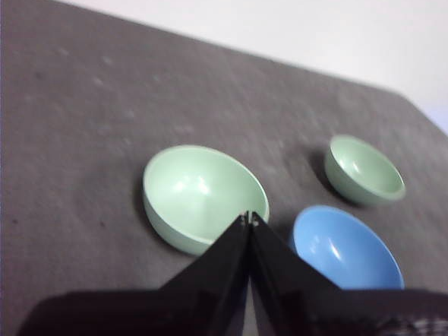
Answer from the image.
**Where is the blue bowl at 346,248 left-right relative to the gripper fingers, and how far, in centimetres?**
12 cm right.

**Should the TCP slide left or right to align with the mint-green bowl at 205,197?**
Looks like left.

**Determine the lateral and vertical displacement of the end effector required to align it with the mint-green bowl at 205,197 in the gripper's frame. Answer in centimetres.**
The gripper should go 5 cm left and 12 cm down.

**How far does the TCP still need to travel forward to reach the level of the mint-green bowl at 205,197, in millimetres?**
It's 269 mm.

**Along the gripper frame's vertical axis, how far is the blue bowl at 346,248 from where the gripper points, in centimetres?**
The up/down offset of the blue bowl at 346,248 from the tool axis, in the gripper's own frame, is 19 cm down.

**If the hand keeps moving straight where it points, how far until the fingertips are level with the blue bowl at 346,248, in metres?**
0.26 m along the approach axis.

